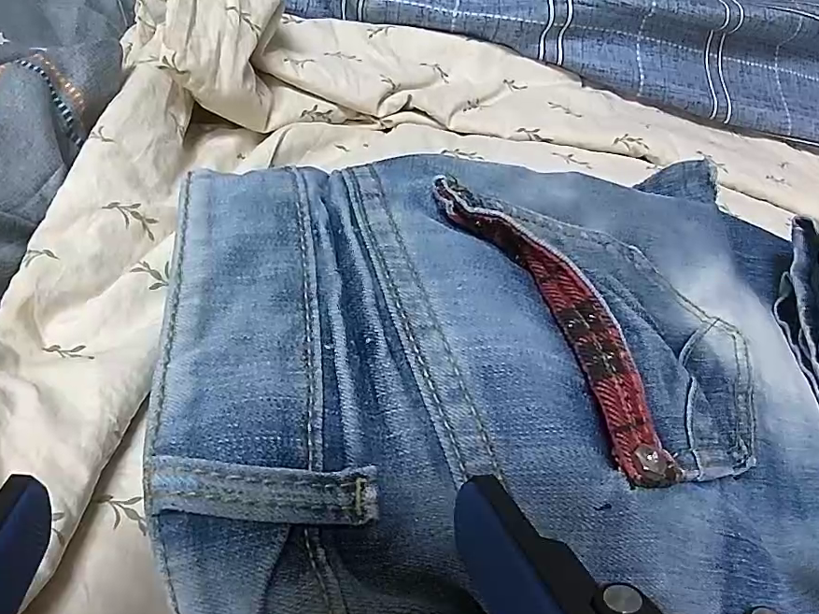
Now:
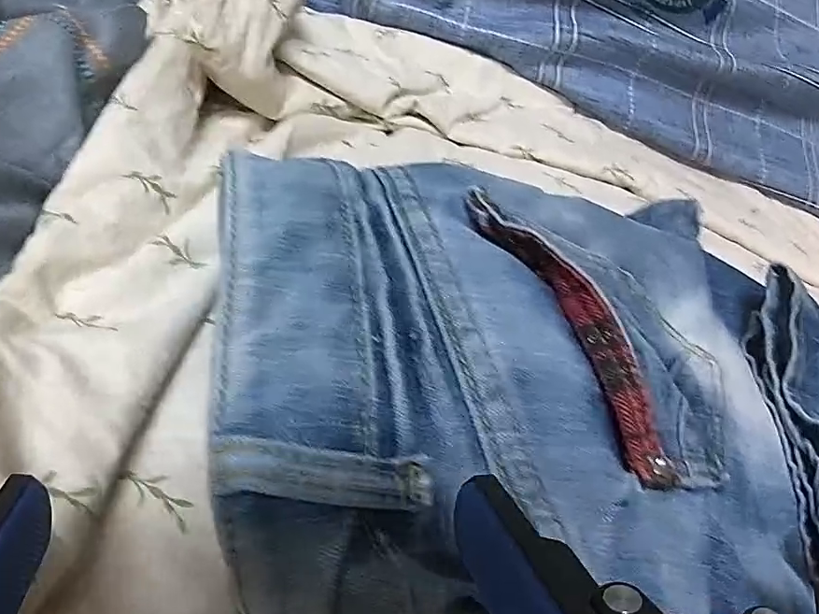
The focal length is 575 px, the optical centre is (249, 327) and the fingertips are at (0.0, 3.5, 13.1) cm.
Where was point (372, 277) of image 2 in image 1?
[325, 282]
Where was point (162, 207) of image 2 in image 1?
[144, 234]
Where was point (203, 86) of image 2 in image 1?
[188, 109]
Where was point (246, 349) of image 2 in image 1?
[184, 369]
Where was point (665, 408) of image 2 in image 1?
[668, 393]
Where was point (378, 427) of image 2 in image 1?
[324, 439]
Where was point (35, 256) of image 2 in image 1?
[18, 294]
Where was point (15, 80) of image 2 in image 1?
out of view
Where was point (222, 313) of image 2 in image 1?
[168, 334]
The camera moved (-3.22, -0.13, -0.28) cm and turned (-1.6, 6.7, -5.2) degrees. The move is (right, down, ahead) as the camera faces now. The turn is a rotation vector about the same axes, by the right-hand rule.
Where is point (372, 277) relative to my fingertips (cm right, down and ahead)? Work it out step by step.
Same point in image 1: (325, 282)
Lens distortion: small
Corrected for the turn = (325, 282) rotated by (1.6, -6.7, 5.2) degrees = (262, 270)
Parallax in x = 262 − 372 = -110 px
Pixels from centre = 262 − 249 = 13 px
Depth = (focal length × move right − pixels from centre × move ahead) ÷ parallax = (575 × (-3.22) − 13 × (-0.28)) ÷ (-110) = (-1851.5 − (-3.64)) ÷ (-110) = -1847.86 ÷ (-110) = 16.8 cm
Right of the camera = (x − centre x) × depth ÷ focal length = (372 − 249) × 16.8 ÷ 575 = 3.6 cm
Down from the camera = (y − centre y) × depth ÷ focal length = (277 − 327) × 16.8 ÷ 575 = -1.5 cm
From the fingertips = (right, down, depth) − fingertips = (3.6, -1.5, 16.8) − (0.0, 3.5, 13.1) = (3.6, -5.0, 3.7) cm
Would closing now pinch that exact spot? no
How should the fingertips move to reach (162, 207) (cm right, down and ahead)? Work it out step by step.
Same point in image 1: (144, 234)
Lens distortion: small
Corrected for the turn = (144, 234) rotated by (1.6, -6.7, 5.2) degrees = (82, 202)
Parallax in x = 82 − 162 = -80 px
Pixels from centre = 82 − 249 = -167 px
Depth = (focal length × move right − pixels from centre × move ahead) ÷ parallax = (575 × (-3.22) − (-167) × (-0.28)) ÷ (-80) = (-1851.5 − 46.76) ÷ (-80) = -1898.26 ÷ (-80) = 23.7 cm
Right of the camera ≈ -3.7 cm
Down from the camera ≈ -5.1 cm
From the fingertips = (right, down, depth) − fingertips = (-3.7, -5.1, 23.7) − (0.0, 3.5, 13.1) = (-3.7, -8.6, 10.6) cm
Would closing now pinch that exact spot? no
